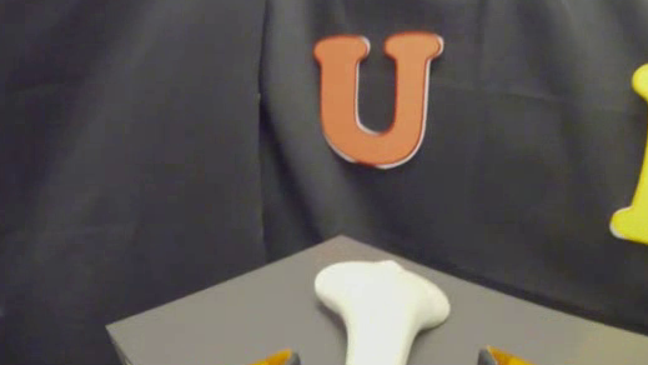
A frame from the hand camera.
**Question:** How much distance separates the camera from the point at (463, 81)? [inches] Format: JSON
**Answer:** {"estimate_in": 24.2}

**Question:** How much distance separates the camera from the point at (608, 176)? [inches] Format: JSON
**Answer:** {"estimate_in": 18.9}

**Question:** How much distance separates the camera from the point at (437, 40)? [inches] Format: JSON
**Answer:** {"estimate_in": 24.8}

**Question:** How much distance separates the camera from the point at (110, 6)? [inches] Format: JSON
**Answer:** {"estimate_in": 28.4}

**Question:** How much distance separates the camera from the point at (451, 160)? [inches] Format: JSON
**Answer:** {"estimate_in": 26.2}

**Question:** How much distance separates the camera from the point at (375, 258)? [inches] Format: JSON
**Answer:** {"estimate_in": 15.1}

